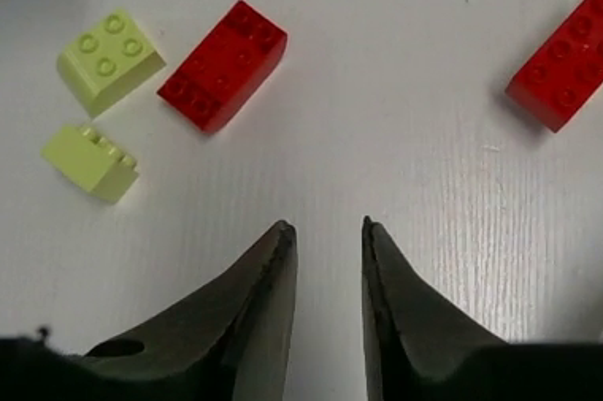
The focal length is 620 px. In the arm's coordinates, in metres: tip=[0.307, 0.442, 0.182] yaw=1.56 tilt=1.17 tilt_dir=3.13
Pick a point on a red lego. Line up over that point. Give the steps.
Red lego: at (238, 54)
Spot straight below the gripper: (338, 291)
Error right in the image ≈ -0.050 m
Error up in the image ≈ 0.111 m
Image right, in the arm's axes = (cos(yaw), sin(yaw)) = (cos(1.56), sin(1.56)) = (0.011, 1.000)
Image up, in the arm's axes = (-sin(yaw), cos(yaw)) = (-1.000, 0.011)
Move = error right × image right + error up × image up = -0.050 × (0.011, 1.000) + 0.111 × (-1.000, 0.011) = (-0.112, -0.049) m
New position = tip + move = (0.307, 0.442) + (-0.112, -0.049) = (0.195, 0.393) m
Distance to move = √((-0.112)² + (-0.049)²) = 0.122 m
Lined up to begin with (within 0.02 m)? 0.122 ≥ 0.02, so no
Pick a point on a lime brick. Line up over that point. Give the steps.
Lime brick: at (111, 59)
Spot straight below the gripper: (338, 291)
Error right in the image ≈ -0.112 m
Error up in the image ≈ 0.109 m
Image right, in the arm's axes = (cos(yaw), sin(yaw)) = (cos(1.56), sin(1.56)) = (0.011, 1.000)
Image up, in the arm's axes = (-sin(yaw), cos(yaw)) = (-1.000, 0.011)
Move = error right × image right + error up × image up = -0.112 × (0.011, 1.000) + 0.109 × (-1.000, 0.011) = (-0.110, -0.111) m
New position = tip + move = (0.307, 0.442) + (-0.110, -0.111) = (0.197, 0.331) m
Distance to move = √((-0.110)² + (-0.111)²) = 0.156 m
Lined up to begin with (within 0.02 m)? 0.156 ≥ 0.02, so no
